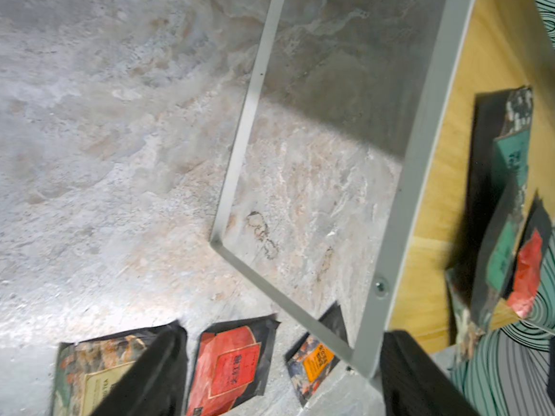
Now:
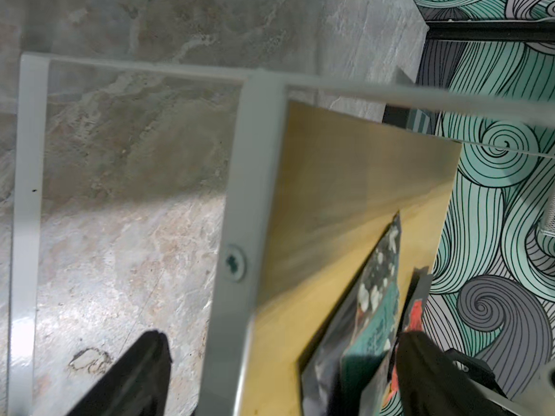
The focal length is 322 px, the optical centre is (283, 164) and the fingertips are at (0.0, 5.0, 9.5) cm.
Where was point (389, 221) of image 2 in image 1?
[526, 84]
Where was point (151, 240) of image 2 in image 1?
[307, 149]
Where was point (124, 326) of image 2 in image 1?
[279, 210]
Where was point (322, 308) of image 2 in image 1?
[487, 79]
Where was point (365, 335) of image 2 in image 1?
[509, 143]
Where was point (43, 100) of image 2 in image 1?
[277, 19]
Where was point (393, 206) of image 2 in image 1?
[530, 79]
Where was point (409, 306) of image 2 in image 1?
[529, 226]
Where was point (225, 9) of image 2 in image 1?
out of view
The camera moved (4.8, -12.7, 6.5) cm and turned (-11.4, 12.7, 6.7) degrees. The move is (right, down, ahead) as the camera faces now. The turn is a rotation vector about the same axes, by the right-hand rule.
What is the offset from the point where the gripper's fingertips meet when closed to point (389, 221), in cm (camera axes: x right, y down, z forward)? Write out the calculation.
Same point in image 1: (526, 84)
Lens distortion: small
With the camera's turn undone = (526, 84) rotated by (11.4, -12.7, -6.7) degrees = (428, 4)
Shift in y = 4 − 221 = -217 px
Pixels from centre = 4 − 164 = -160 px
Depth = (focal length × move down − pixels from centre × move ahead) ÷ shift = (322 × (-12.7) − (-160) × 6.5) ÷ (-217) = (-4089.4 − (-1040)) ÷ (-217) = -3049.4 ÷ (-217) = 14.1 cm
Right of the camera ≈ 4.6 cm
Down from the camera ≈ 2.3 cm
From the fingertips = (right, down, depth) − fingertips = (4.6, 2.3, 14.1) − (0.0, 5.0, 9.5) = (4.6, -2.7, 4.6) cm
Would closing now pinch that exact spot? no
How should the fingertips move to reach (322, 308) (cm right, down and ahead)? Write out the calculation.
Same point in image 1: (487, 79)
Lens distortion: small
With the camera's turn undone = (487, 79) rotated by (11.4, -12.7, -6.7) degrees = (395, 0)
Shift in y = 0 − 308 = -308 px
Pixels from centre = 0 − 164 = -164 px
Depth = (focal length × move down − pixels from centre × move ahead) ÷ shift = (322 × (-12.7) − (-164) × 6.5) ÷ (-308) = (-4089.4 − (-1066)) ÷ (-308) = -3023.4 ÷ (-308) = 9.8 cm
Right of the camera ≈ 1.2 cm
Down from the camera ≈ 4.1 cm
From the fingertips = (right, down, depth) − fingertips = (1.2, 4.1, 9.8) − (0.0, 5.0, 9.5) = (1.2, -0.9, 0.3) cm
Would closing now pinch that exact spot? maybe
